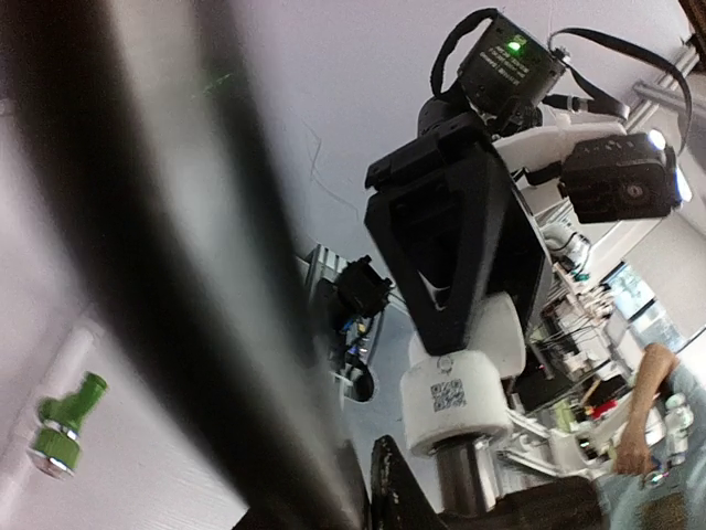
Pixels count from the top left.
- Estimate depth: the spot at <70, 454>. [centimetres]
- About 19.5 centimetres
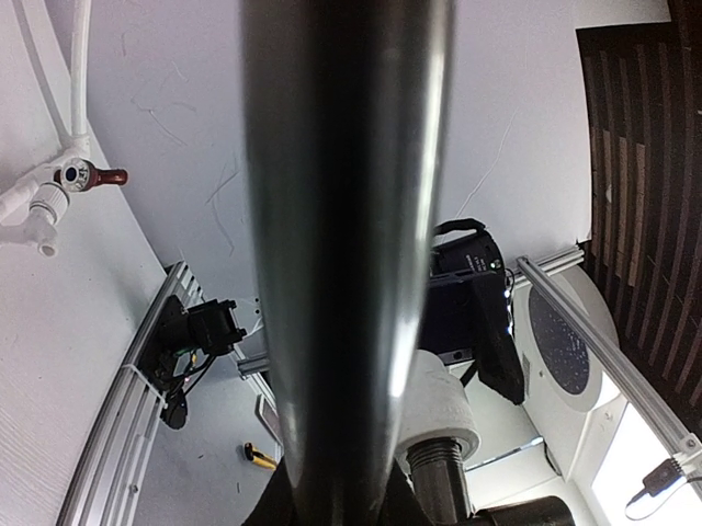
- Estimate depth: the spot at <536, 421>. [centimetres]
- About 435.6 centimetres
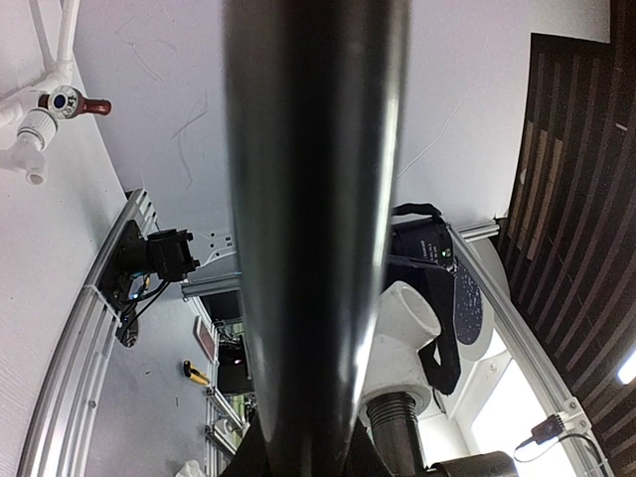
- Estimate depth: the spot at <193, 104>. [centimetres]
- About 60.7 centimetres
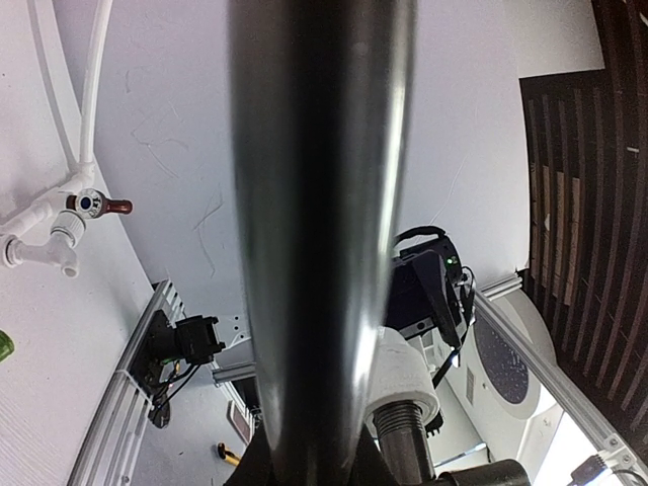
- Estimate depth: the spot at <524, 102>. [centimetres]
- About 197.2 centimetres
